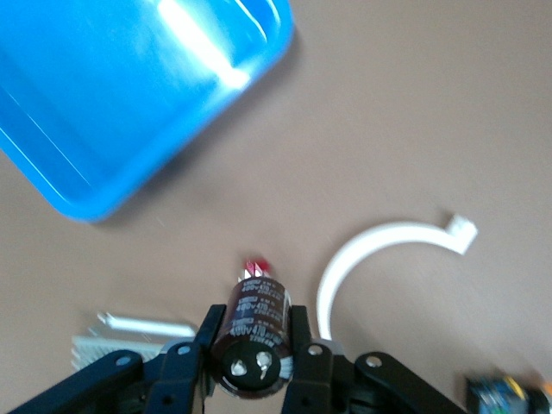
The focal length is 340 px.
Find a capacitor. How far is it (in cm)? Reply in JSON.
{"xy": [252, 355], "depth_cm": 11.2}
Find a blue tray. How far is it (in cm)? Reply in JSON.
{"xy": [109, 84], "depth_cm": 30.2}
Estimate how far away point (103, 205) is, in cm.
28.3
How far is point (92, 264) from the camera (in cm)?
32.2
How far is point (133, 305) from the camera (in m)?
0.324
